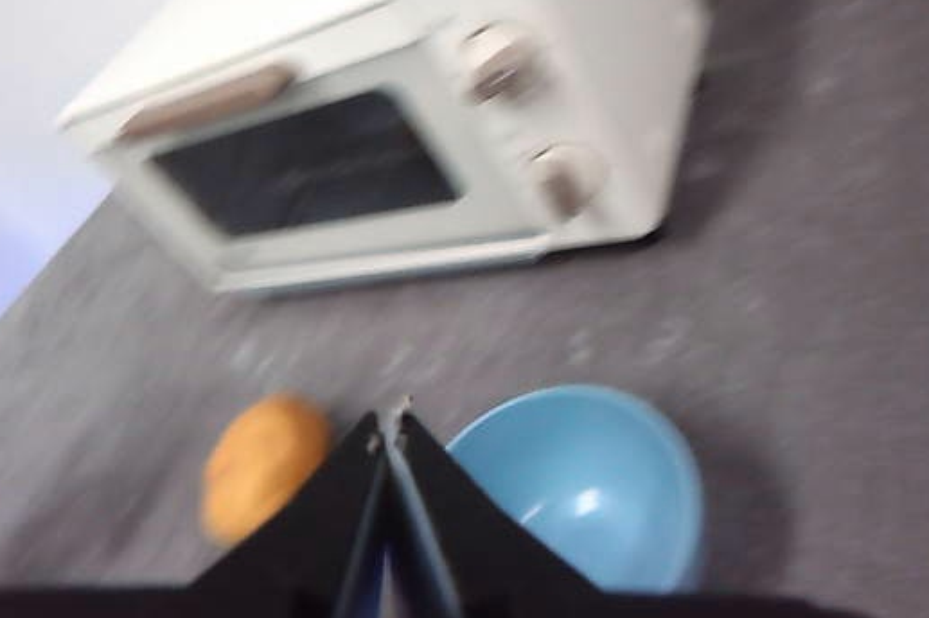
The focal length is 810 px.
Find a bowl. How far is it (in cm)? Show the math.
Position in the image: (579, 484)
Edges: (507, 401), (701, 558)
Span in pixels = √((701 - 507)² + (558 - 401)²) = 250 px
True span ≈ 10.7 cm
Distance = focal length × true span / span in pixels = 810 × 10.7 / 250 = 34.7 cm
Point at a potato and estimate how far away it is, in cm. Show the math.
Position in the image: (263, 466)
Edges: (202, 520), (317, 405)
Span in pixels = √((317 - 202)² + (520 - 405)²) = 163 px
True span ≈ 9.0 cm
Distance = focal length × true span / span in pixels = 810 × 9.0 / 163 = 44.7 cm
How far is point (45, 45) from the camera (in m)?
1.042
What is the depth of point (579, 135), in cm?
40.1
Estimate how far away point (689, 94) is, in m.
0.501
